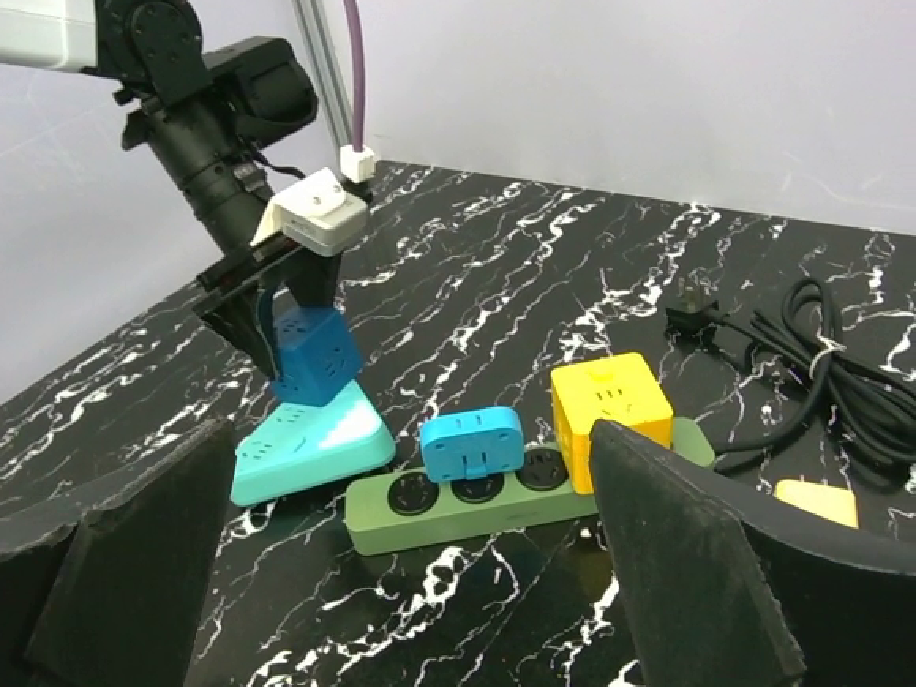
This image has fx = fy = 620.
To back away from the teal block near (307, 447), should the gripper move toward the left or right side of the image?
right
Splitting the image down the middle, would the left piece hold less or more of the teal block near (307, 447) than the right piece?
more
